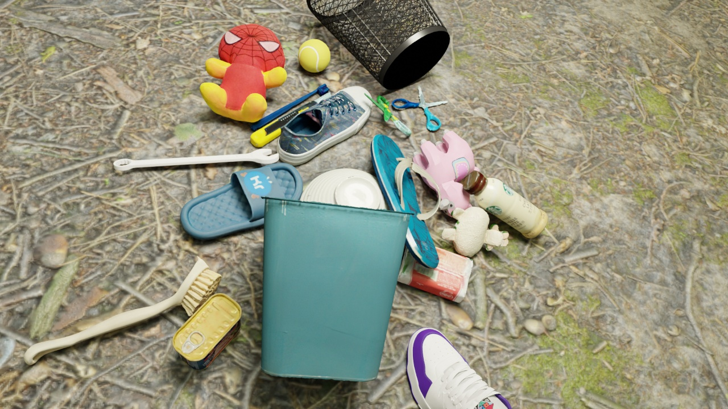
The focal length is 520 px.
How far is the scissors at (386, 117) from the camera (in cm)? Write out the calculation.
Edges: (365, 93), (410, 135)
Actual size across the line of sight: about 12.0 cm
Size in pixels = sqrt((410 - 365)^2 + (135 - 93)^2) = 62 px
Depth = focal length * actual size / size in pixels = 520 * 12.0 / 62 = 100.6 cm
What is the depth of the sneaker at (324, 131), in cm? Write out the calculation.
Edges: (277, 150), (371, 96)
Actual size across the line of sight: about 20.1 cm
Size in pixels = sqrt((371 - 277)^2 + (150 - 96)^2) = 108 px
Depth = focal length * actual size / size in pixels = 520 * 20.1 / 108 = 96.8 cm
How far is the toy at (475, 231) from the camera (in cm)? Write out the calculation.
Edges: (441, 233), (508, 233)
Actual size across the line of sight: about 11.6 cm
Size in pixels = 508 - 441 = 67 px
Depth = focal length * actual size / size in pixels = 520 * 11.6 / 67 = 90.0 cm
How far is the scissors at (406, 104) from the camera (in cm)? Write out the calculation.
Edges: (393, 100), (439, 128)
Actual size across the line of sight: about 11.1 cm
Size in pixels = sqrt((439 - 393)^2 + (128 - 100)^2) = 54 px
Depth = focal length * actual size / size in pixels = 520 * 11.1 / 54 = 106.9 cm
